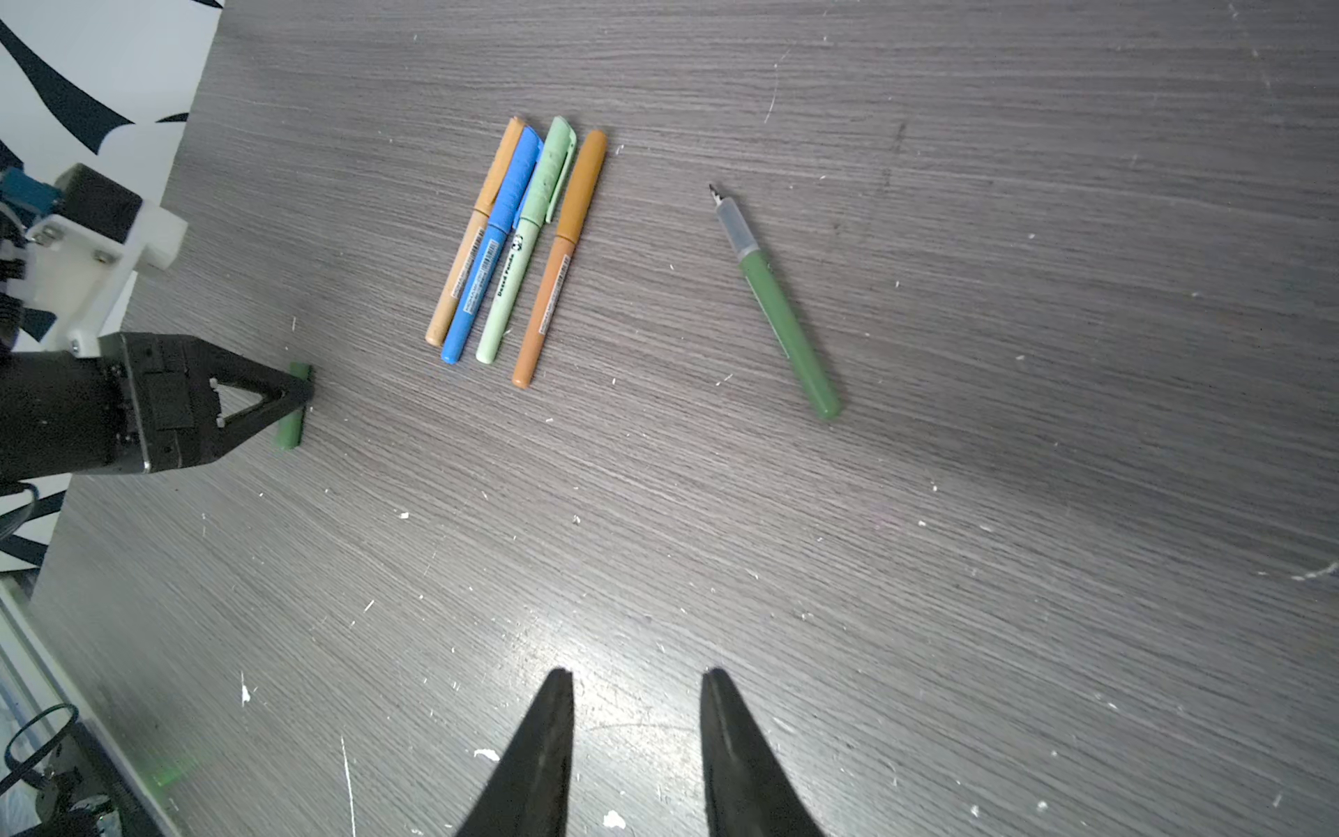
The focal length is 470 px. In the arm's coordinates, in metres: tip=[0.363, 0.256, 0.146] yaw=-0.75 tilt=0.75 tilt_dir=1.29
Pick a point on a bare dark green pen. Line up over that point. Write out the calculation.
Bare dark green pen: pixel (792, 338)
Spot straight below the gripper: (747, 593)
Offset right in the picture ≈ 0.028 m
Offset up in the picture ≈ 0.105 m
Picture right, in the arm's axes = (cos(yaw), sin(yaw)) = (cos(-0.75), sin(-0.75)) = (0.732, -0.682)
Picture up, in the arm's axes = (-sin(yaw), cos(yaw)) = (0.682, 0.732)
Move = offset right · picture right + offset up · picture up = 0.028 · (0.732, -0.682) + 0.105 · (0.682, 0.732) = (0.092, 0.058) m
Goal = tip + move = (0.363, 0.256) + (0.092, 0.058) = (0.455, 0.314) m
Distance to move = √(0.092² + 0.058²) = 0.109 m
Lined up already (within 0.02 m)? 0.109 ≥ 0.02, so no
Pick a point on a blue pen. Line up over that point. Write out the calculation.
Blue pen: pixel (513, 190)
Spot straight below the gripper: (747, 593)
Offset right in the picture ≈ -0.122 m
Offset up in the picture ≈ 0.210 m
Picture right, in the arm's axes = (cos(yaw), sin(yaw)) = (cos(-0.75), sin(-0.75)) = (0.732, -0.682)
Picture up, in the arm's axes = (-sin(yaw), cos(yaw)) = (0.682, 0.732)
Move = offset right · picture right + offset up · picture up = -0.122 · (0.732, -0.682) + 0.210 · (0.682, 0.732) = (0.054, 0.237) m
Goal = tip + move = (0.363, 0.256) + (0.054, 0.237) = (0.417, 0.493) m
Distance to move = √(0.054² + 0.237²) = 0.243 m
Lined up already (within 0.02 m)? 0.243 ≥ 0.02, so no
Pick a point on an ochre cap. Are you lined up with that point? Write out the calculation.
Ochre cap: pixel (588, 167)
Spot straight below the gripper: (747, 593)
Offset right in the picture ≈ -0.073 m
Offset up in the picture ≈ 0.210 m
Picture right, in the arm's axes = (cos(yaw), sin(yaw)) = (cos(-0.75), sin(-0.75)) = (0.732, -0.682)
Picture up, in the arm's axes = (-sin(yaw), cos(yaw)) = (0.682, 0.732)
Move = offset right · picture right + offset up · picture up = -0.073 · (0.732, -0.682) + 0.210 · (0.682, 0.732) = (0.090, 0.204) m
Goal = tip + move = (0.363, 0.256) + (0.090, 0.204) = (0.453, 0.460) m
Distance to move = √(0.090² + 0.204²) = 0.223 m
Lined up (within 0.02 m)? 0.223 ≥ 0.02, so no
